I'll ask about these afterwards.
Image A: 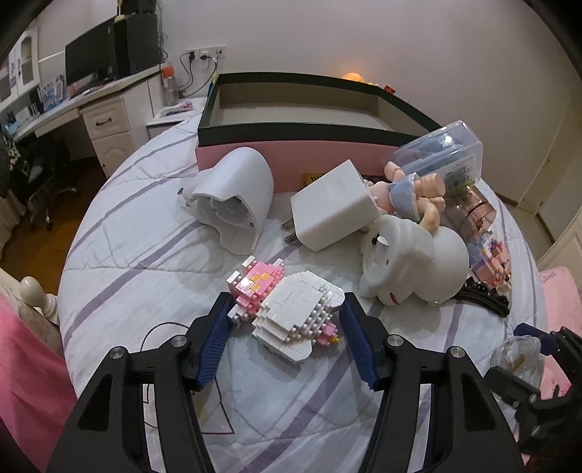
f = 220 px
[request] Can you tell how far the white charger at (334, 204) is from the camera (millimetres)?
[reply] 125
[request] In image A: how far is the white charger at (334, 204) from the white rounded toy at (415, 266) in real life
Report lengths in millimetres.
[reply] 56
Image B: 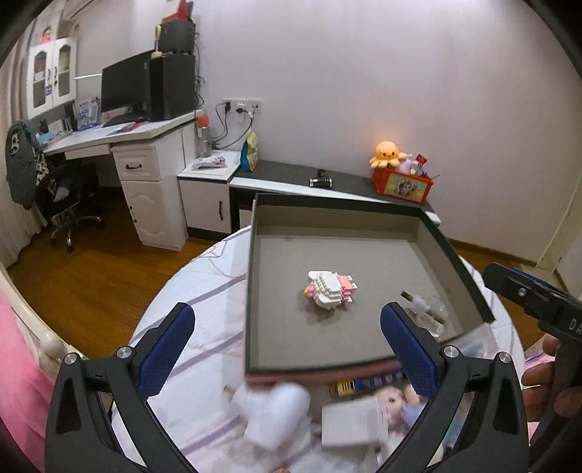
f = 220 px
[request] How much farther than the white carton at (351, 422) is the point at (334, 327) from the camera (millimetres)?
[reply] 98
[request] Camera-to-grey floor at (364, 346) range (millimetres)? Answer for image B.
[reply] 204
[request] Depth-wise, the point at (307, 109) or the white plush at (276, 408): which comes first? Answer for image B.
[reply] white plush at (276, 408)
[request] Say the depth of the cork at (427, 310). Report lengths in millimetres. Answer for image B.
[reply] 216
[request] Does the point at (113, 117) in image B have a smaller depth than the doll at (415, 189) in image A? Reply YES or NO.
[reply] NO
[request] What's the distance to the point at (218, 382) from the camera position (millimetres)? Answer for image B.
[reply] 165
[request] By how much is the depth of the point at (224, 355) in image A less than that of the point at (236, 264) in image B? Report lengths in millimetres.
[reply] 183
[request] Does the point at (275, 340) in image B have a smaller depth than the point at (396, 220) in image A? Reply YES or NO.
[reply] NO
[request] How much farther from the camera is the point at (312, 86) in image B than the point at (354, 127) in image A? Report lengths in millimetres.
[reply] 893
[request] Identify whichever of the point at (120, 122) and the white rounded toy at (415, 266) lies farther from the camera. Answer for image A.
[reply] point at (120, 122)
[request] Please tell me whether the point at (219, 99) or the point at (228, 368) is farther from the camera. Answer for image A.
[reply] point at (219, 99)
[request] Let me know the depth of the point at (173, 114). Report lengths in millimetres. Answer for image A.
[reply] 962
